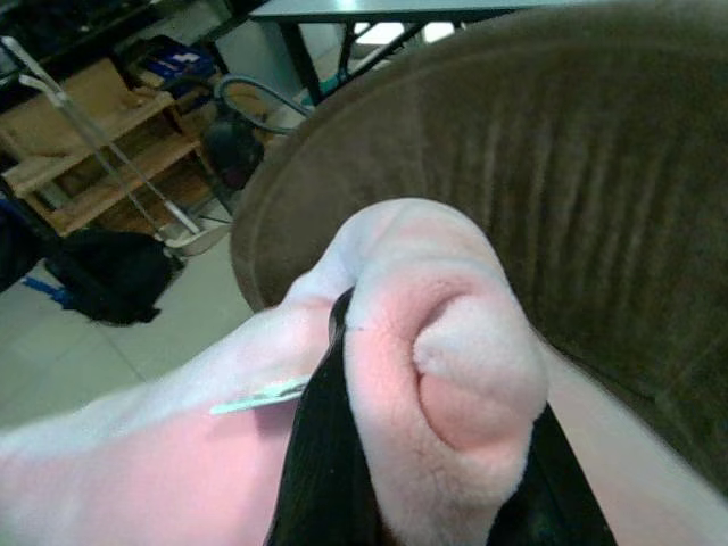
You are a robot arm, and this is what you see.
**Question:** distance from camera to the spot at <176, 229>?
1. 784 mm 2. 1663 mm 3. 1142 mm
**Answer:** 2.

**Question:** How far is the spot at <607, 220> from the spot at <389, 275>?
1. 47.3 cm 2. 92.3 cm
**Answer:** 1.

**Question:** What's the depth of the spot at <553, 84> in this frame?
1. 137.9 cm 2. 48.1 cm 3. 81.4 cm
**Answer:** 2.

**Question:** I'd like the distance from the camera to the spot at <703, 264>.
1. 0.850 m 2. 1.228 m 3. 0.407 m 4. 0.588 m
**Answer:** 3.

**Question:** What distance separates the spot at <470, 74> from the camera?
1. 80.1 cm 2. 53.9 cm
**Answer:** 2.

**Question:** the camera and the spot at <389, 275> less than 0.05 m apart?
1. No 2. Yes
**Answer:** 1.

